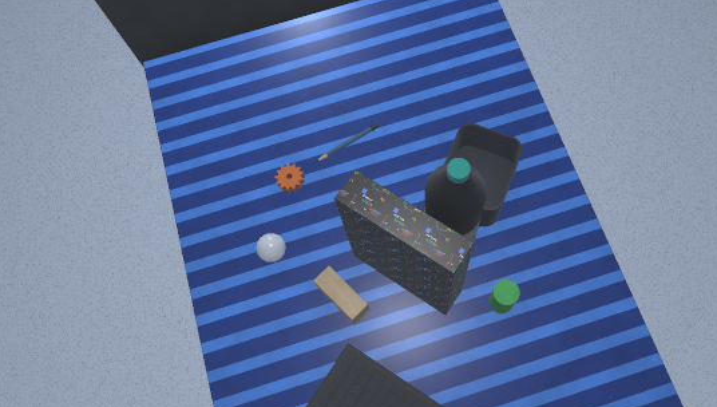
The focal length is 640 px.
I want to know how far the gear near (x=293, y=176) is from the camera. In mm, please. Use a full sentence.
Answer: The distance from the camera to the gear near (x=293, y=176) is 1171 millimeters.
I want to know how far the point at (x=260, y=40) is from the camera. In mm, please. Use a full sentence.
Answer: The distance from the camera to the point at (x=260, y=40) is 1304 millimeters.
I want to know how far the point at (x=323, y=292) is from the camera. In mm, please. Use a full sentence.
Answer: The distance from the camera to the point at (x=323, y=292) is 1098 millimeters.
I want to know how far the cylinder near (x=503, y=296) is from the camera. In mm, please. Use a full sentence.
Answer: The distance from the camera to the cylinder near (x=503, y=296) is 1005 millimeters.
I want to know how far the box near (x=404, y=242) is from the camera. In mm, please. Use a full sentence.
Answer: The distance from the camera to the box near (x=404, y=242) is 835 millimeters.
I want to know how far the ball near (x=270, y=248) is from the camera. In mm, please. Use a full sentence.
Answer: The distance from the camera to the ball near (x=270, y=248) is 1095 millimeters.
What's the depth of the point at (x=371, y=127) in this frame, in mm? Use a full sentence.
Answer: The point at (x=371, y=127) has a depth from the camera of 1202 millimeters.
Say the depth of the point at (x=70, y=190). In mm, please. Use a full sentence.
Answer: The point at (x=70, y=190) is at a depth of 2247 millimeters.
